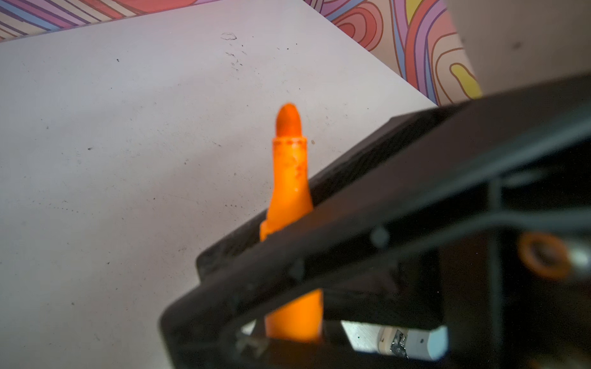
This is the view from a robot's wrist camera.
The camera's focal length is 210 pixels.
[INFO] table (x, y): (x=105, y=160)
[INFO] depth at the point at (x=399, y=34) (cm): 50
